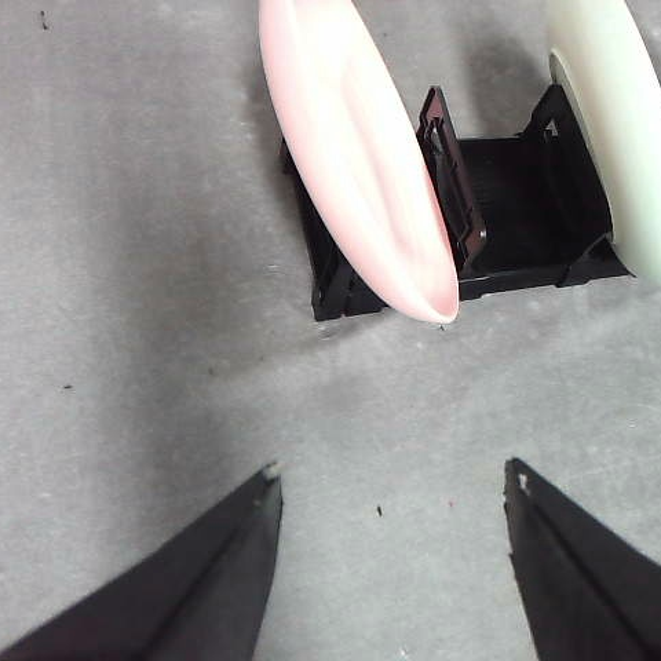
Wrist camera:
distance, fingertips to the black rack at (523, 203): 13.9 inches
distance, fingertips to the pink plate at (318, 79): 6.9 inches
